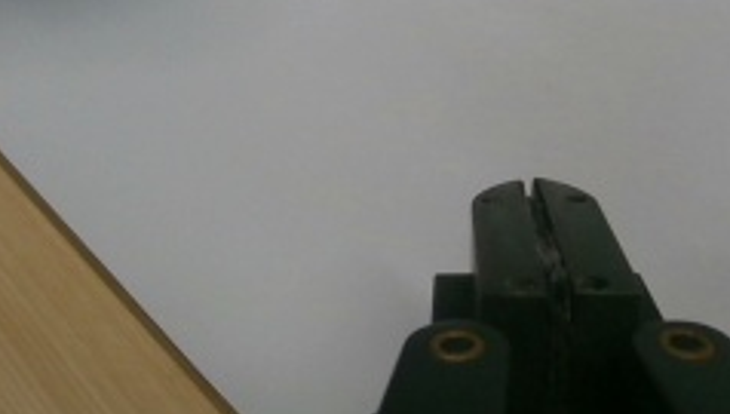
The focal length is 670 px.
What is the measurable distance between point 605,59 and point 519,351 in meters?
0.122

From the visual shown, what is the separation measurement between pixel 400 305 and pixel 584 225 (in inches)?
3.01

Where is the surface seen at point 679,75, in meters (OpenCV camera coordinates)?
(0.083, -0.035, 0.166)

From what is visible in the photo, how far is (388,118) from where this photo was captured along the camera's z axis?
183 millimetres

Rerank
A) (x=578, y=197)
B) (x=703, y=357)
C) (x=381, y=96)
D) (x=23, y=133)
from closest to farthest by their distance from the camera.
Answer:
(x=703, y=357)
(x=578, y=197)
(x=381, y=96)
(x=23, y=133)

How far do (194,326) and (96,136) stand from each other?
6.8 cm

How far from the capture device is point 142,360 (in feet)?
0.560

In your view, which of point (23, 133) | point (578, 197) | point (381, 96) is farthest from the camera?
point (23, 133)

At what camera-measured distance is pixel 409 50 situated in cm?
19.0

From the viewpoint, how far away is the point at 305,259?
0.171 metres

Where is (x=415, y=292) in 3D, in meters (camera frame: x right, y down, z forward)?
(0.013, 0.020, 0.159)

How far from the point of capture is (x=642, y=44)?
0.173m

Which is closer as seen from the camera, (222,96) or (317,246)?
(317,246)

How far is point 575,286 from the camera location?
0.246 ft

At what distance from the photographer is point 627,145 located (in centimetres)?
16.2

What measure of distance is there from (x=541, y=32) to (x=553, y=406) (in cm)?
13.2

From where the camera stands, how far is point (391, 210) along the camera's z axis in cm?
17.1

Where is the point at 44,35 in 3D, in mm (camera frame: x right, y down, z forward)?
(-98, -54, 224)

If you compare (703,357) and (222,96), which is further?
(222,96)

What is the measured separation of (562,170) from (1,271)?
14.8cm

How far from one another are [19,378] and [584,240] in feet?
0.487

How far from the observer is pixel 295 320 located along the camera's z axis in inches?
6.50

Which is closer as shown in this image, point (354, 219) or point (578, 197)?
point (578, 197)
